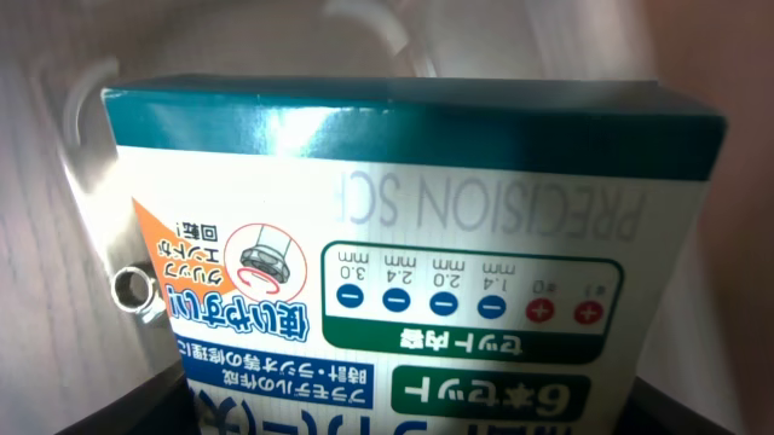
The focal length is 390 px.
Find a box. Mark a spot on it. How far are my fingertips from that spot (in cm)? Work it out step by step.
Where the fingertips would meet: pixel (382, 359), depth ≈ 9.5 cm
Box: pixel (415, 231), depth ≈ 5.0 cm
Forward = object depth − fingertip depth = 5.0 − 9.5 = -4.5 cm
Right of the fingertips ≈ 0.4 cm
Down from the fingertips ≈ -3.3 cm
Total distance = √(forward² + right² + down²) = √((-4.5)² + 0.4² + (-3.3)²) = 5.6 cm
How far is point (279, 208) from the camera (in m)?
0.052
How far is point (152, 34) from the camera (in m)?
0.163
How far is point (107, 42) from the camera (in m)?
0.161
